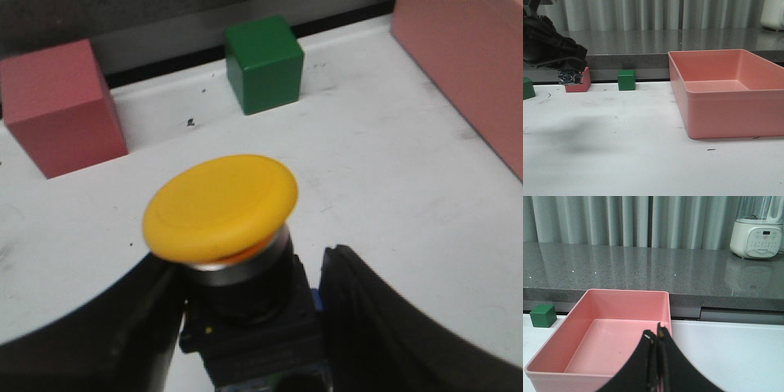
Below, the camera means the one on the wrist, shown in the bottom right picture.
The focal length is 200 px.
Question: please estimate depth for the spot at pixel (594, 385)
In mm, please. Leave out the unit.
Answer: 320

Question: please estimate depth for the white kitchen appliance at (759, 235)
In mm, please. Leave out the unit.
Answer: 910

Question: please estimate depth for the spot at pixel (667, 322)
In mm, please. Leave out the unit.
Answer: 489

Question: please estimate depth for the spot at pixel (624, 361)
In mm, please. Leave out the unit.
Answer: 470

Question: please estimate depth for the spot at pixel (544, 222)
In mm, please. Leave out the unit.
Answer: 1180

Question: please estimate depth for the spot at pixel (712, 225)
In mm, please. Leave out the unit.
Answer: 1157

